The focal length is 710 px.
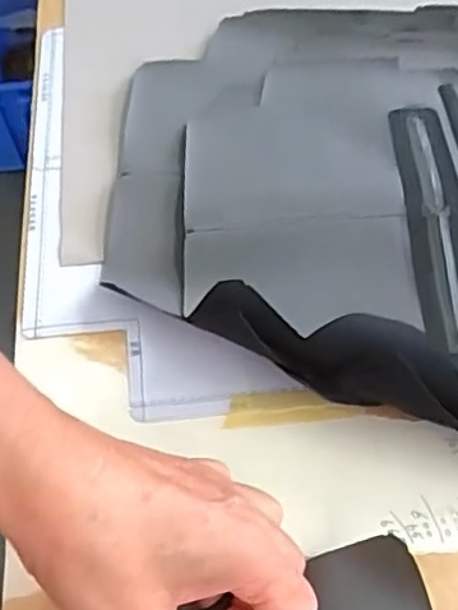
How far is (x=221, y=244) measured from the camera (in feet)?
1.279

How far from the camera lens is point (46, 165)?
1.469ft

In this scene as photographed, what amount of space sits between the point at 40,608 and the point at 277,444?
12.8 centimetres

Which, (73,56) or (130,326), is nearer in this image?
(130,326)

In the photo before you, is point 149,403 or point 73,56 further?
point 73,56

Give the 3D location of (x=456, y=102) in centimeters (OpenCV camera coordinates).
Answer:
(13.6, -11.7, 44.9)

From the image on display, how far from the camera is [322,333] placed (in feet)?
1.048

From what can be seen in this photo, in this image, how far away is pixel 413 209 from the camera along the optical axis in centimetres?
38.8

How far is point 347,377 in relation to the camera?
32.1 centimetres

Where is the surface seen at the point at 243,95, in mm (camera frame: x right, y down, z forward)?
(9, -129, 476)

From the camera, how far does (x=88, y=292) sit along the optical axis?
385 mm

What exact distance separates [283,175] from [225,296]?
11.7 cm

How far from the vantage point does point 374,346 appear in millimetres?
312

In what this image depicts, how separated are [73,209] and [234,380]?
14.8 centimetres

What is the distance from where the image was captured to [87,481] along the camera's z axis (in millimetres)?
210

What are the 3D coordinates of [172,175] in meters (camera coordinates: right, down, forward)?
(-0.033, -0.072, 0.431)

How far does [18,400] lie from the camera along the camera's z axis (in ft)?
0.710

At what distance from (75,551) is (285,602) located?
0.278 feet

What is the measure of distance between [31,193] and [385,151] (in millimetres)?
206

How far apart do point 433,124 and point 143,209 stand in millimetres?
174
